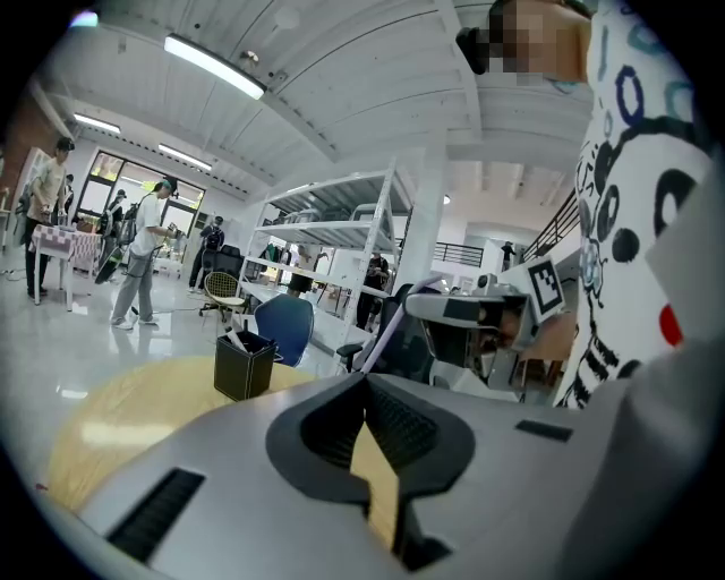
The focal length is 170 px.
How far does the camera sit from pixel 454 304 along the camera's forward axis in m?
0.16

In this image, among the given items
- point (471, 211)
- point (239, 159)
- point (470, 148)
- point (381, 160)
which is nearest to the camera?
point (470, 148)

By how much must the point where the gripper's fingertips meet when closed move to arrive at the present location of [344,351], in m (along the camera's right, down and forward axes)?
(-0.106, 0.307, 0.851)

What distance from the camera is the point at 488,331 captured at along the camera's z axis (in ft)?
0.56

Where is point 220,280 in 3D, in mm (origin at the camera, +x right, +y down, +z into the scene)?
(-2005, -137, 2025)

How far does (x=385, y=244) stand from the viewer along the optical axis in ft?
4.78

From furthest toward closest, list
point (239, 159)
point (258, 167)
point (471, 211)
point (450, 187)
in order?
1. point (471, 211)
2. point (450, 187)
3. point (258, 167)
4. point (239, 159)

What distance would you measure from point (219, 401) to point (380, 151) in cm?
260.8

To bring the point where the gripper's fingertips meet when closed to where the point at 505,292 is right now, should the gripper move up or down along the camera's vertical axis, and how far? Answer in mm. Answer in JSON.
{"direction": "up", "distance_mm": 50}

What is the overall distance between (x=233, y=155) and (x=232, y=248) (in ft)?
6.43

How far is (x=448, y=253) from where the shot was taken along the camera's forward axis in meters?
6.79

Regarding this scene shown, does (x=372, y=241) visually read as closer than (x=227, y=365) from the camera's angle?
No

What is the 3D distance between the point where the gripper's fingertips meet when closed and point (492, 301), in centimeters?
13.9

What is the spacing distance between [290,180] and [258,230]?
1673mm

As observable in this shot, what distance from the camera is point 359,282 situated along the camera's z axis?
3.497 feet

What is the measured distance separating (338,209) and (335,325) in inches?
42.15

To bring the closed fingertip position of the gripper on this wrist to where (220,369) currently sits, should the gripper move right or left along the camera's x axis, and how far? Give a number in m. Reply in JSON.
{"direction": "left", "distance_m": 0.287}

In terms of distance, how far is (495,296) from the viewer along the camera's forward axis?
6.09 inches

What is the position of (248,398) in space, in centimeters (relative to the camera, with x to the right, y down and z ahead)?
(-21.9, 21.0, 26.4)

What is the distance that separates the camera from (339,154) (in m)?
2.23

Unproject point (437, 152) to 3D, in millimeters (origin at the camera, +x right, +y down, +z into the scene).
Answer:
(766, -1390, 1368)

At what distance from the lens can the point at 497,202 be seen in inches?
203.06

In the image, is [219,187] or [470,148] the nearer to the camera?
[470,148]

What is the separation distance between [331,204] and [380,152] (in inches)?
37.73

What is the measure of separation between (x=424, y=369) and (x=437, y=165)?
5.870ft

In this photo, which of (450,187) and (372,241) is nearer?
(372,241)

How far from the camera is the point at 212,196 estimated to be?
3.48 m
